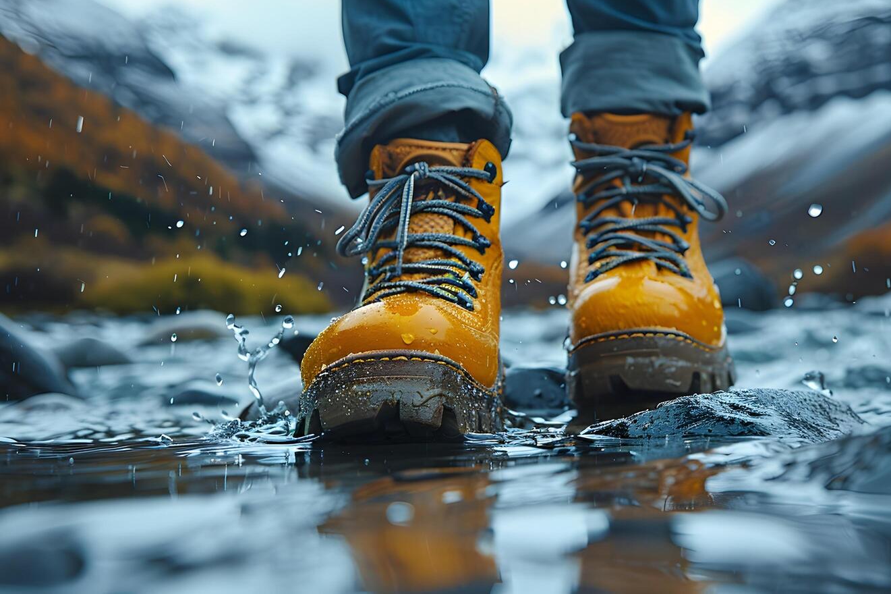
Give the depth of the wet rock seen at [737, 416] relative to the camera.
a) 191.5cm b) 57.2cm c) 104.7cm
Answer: b
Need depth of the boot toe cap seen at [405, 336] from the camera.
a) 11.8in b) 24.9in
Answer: b
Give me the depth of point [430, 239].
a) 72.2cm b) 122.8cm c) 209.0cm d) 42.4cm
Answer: a
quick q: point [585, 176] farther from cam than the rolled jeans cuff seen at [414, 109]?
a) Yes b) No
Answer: a
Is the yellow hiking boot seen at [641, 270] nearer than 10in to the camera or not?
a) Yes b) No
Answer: b
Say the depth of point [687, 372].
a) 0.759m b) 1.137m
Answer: a
